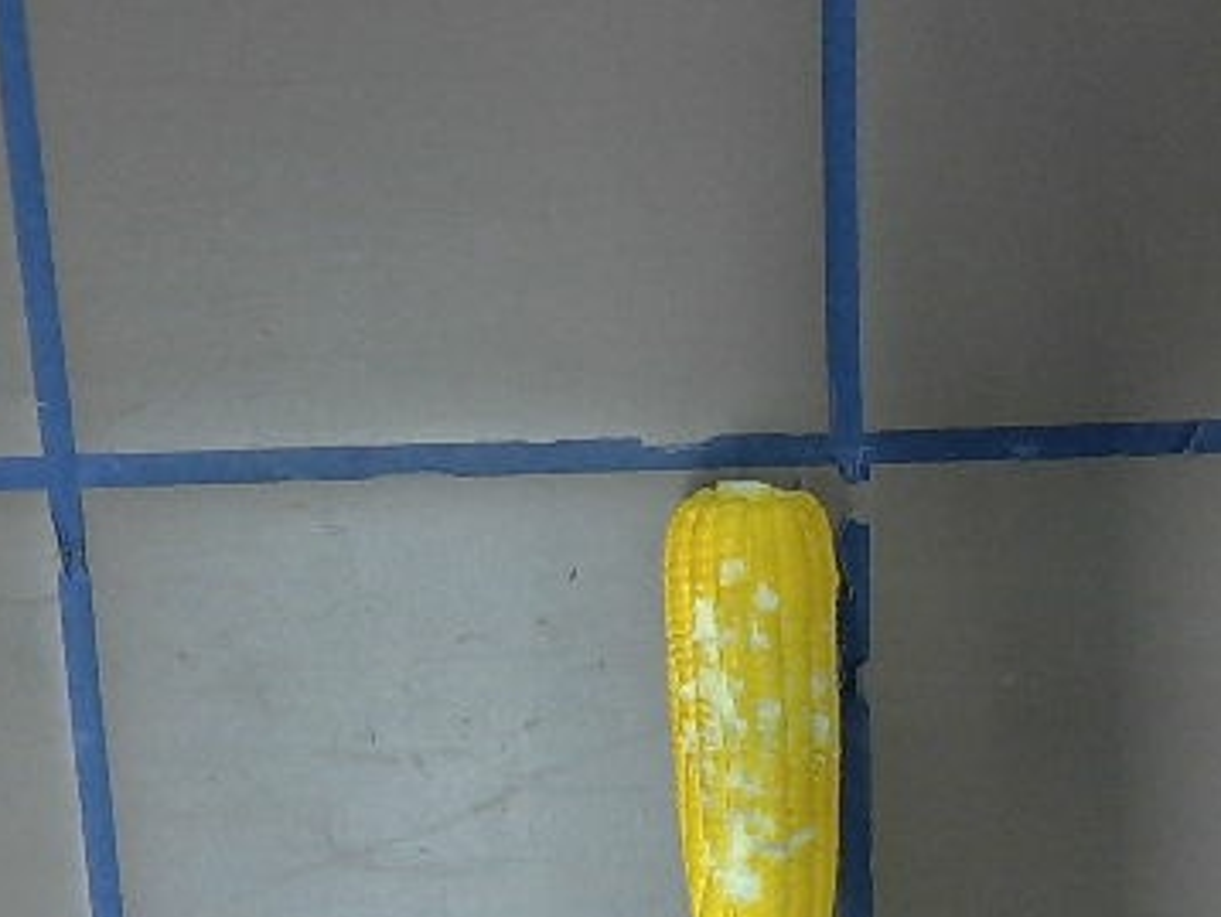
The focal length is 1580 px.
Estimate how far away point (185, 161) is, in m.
0.458
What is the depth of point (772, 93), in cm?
45.3
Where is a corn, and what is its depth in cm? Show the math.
Location: (748, 550)
Opposite edges: (677, 780), (837, 780)
Size in the image = 837 - 677 = 160 px
Physical size: about 4.6 cm
Depth = focal length * physical size / size in the image = 1580 * 4.6 / 160 = 45.4 cm
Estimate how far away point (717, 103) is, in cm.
45.4
